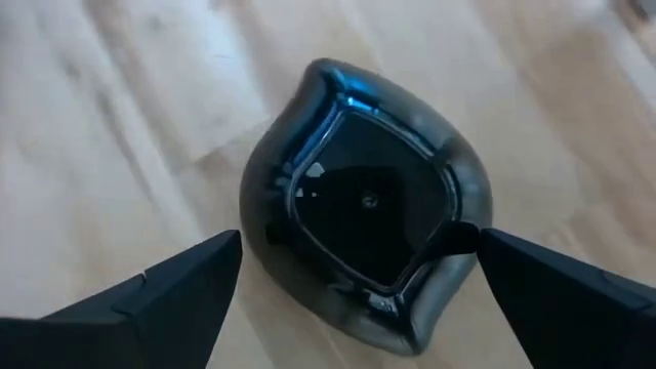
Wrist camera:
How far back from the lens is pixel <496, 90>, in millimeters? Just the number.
124
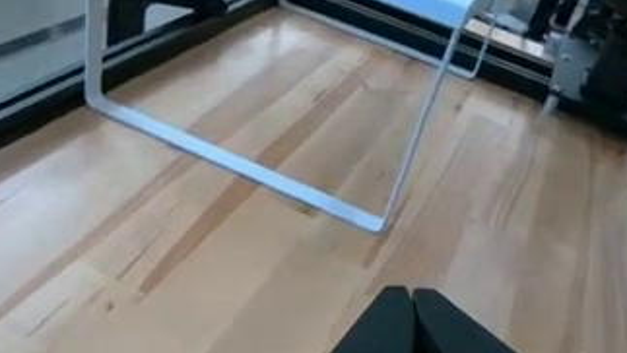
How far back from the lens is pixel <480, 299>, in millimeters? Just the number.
369
